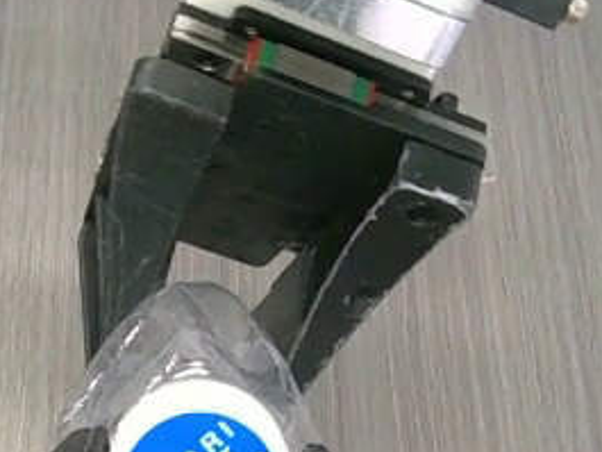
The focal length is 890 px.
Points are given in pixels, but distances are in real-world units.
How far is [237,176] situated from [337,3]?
86mm

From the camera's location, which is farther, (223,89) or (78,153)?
(78,153)

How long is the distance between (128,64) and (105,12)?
0.126ft

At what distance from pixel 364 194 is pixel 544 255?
36.5 centimetres

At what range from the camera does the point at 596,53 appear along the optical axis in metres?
0.65

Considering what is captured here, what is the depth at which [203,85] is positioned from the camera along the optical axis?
196 mm

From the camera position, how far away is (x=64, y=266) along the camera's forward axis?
18.48 inches

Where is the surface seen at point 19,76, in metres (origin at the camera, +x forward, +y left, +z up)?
(0.513, 0.162, 0.086)

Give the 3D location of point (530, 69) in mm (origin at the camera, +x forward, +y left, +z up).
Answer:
(628, -151, 102)

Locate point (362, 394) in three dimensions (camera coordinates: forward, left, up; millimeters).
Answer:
(486, -33, -92)

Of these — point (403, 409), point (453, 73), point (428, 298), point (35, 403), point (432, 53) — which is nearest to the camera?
point (432, 53)

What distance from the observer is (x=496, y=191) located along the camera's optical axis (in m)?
0.57

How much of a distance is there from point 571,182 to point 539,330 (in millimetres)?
110

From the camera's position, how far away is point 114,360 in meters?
0.21

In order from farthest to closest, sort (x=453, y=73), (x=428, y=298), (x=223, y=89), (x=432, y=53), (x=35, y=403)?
(x=453, y=73), (x=428, y=298), (x=35, y=403), (x=223, y=89), (x=432, y=53)

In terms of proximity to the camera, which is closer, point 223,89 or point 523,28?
point 223,89

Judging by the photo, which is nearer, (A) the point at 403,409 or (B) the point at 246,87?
(B) the point at 246,87

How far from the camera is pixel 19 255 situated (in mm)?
464

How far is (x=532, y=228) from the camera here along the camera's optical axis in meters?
0.57

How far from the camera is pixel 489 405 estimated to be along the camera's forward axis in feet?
1.66

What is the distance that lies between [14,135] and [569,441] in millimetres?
358

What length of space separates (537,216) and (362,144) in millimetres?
384

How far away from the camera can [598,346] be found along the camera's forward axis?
545 millimetres
